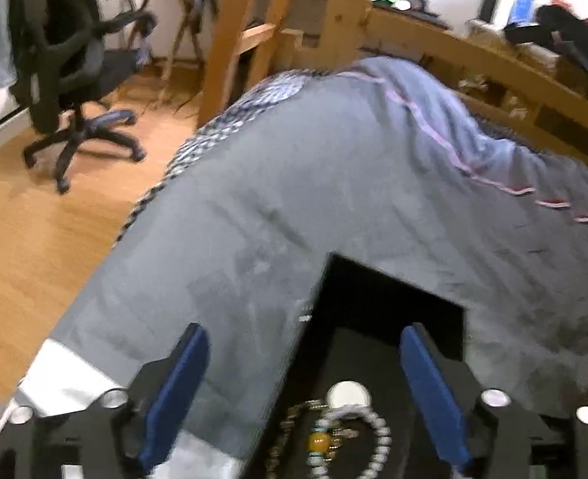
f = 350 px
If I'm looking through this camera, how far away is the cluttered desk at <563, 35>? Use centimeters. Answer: About 76.5 cm
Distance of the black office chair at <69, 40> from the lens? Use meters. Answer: About 0.884 m
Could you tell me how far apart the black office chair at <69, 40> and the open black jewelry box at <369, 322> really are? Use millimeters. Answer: About 1308 mm
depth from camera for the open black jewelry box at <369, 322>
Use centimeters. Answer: About 29.9 cm
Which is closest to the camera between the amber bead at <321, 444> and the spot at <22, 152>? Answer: The amber bead at <321, 444>
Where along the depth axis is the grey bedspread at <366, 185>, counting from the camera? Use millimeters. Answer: About 403 mm
